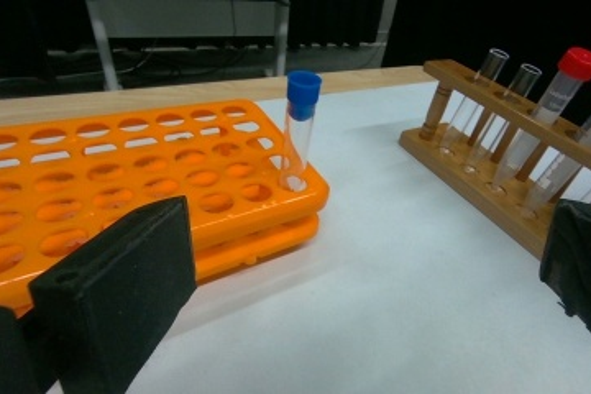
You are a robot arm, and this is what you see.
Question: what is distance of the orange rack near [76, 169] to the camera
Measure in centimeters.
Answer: That's 18.7 centimeters.

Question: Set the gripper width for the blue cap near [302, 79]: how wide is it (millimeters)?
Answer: I'd estimate 14 millimeters.

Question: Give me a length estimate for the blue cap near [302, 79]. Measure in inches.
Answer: 0.9 inches or so.

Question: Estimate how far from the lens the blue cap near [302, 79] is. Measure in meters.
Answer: 0.171 meters, roughly.

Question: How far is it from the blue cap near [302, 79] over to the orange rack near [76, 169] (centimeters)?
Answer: Roughly 13.0 centimeters in a straight line.

